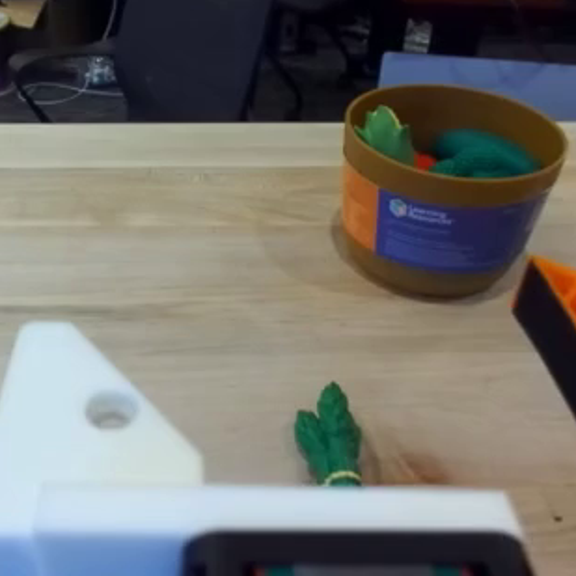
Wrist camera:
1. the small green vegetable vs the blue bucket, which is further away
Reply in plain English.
That would be the blue bucket.
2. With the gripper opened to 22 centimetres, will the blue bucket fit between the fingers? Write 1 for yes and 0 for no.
1
